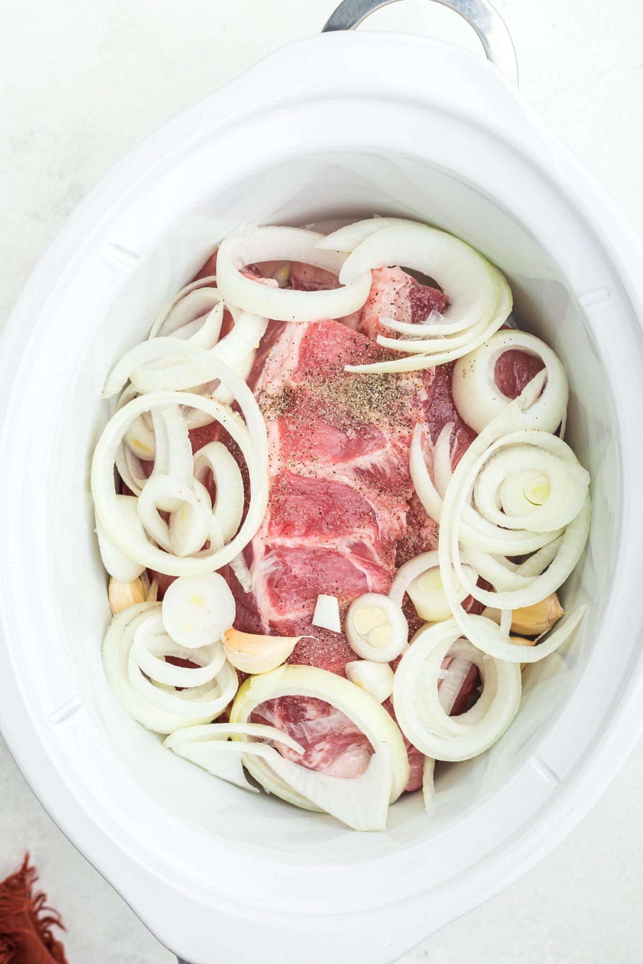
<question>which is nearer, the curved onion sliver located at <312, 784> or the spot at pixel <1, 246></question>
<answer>curved onion sliver located at <312, 784></answer>
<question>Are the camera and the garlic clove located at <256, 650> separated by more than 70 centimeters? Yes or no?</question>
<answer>No.</answer>
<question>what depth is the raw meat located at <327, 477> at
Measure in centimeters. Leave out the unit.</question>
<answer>37.0</answer>
